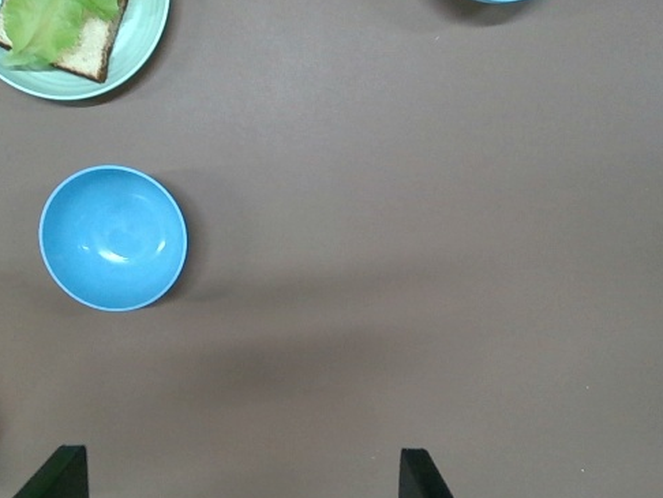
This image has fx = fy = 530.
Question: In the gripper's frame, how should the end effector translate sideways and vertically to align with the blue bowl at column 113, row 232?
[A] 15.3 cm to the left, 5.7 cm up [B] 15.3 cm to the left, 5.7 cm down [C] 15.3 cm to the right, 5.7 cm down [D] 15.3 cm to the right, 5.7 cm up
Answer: [A] 15.3 cm to the left, 5.7 cm up

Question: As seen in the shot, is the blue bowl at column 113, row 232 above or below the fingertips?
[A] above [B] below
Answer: [A] above

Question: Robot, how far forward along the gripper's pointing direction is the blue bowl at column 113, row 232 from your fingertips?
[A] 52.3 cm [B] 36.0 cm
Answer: [B] 36.0 cm

